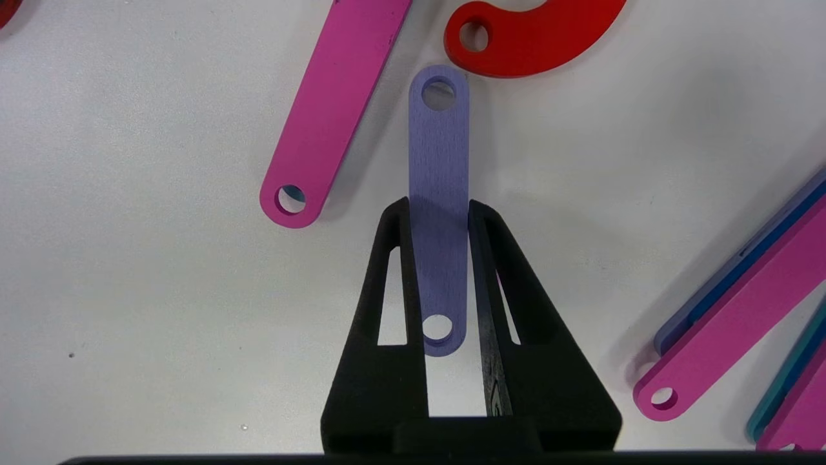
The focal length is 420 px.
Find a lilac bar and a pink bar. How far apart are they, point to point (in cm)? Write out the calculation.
Lilac bar: pixel (438, 168), depth ≈ 11.8 cm
Pink bar: pixel (336, 110), depth ≈ 12.6 cm
Difference across the image ≈ 3.6 cm
Depth difference = 12.6 - 11.8 = 0.8 cm
Straight-line distance = √(difference across the image² + depth difference²) = √(3.6² + 0.8²) = 3.7 cm
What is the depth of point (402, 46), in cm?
12.9
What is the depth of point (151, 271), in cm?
14.7
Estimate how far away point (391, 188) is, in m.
0.140
